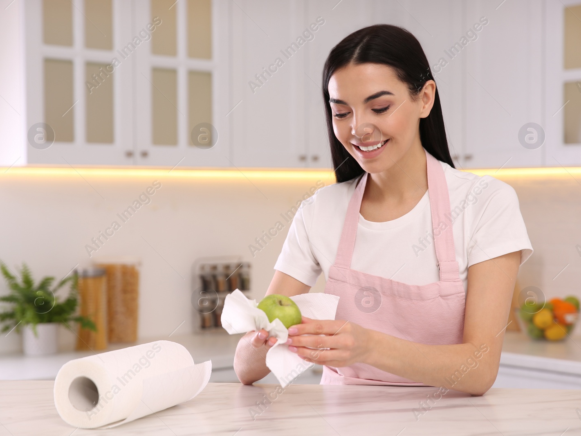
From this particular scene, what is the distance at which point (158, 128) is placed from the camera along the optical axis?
231 cm

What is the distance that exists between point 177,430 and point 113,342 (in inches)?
68.0

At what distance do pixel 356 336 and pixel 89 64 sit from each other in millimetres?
1698

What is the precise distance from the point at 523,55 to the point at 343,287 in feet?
5.22

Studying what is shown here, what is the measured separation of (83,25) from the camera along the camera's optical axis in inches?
85.1

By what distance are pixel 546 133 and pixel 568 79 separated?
0.71ft

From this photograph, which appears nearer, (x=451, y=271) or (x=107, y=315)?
(x=451, y=271)

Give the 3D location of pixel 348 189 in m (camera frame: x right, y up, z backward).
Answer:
(0.13, 0.06, -1.34)

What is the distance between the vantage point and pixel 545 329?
7.90ft

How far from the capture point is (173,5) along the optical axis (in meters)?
2.34

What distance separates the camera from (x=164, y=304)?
8.63 ft

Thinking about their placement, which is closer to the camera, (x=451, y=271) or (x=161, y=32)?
(x=451, y=271)

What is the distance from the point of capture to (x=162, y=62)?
2.31m

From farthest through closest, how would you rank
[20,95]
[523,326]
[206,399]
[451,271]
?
[523,326], [20,95], [451,271], [206,399]

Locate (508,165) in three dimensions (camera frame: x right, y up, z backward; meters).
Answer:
(0.87, 0.21, -2.35)

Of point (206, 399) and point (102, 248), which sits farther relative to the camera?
point (102, 248)

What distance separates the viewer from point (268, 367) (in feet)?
3.22

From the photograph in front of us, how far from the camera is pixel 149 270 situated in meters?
2.60

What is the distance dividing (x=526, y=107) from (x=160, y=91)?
1.44 metres

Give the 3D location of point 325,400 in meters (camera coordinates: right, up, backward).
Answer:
(0.06, -0.29, -0.93)

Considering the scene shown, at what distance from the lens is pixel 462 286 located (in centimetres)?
112

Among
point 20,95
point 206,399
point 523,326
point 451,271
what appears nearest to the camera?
point 206,399

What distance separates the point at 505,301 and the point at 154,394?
2.03 feet
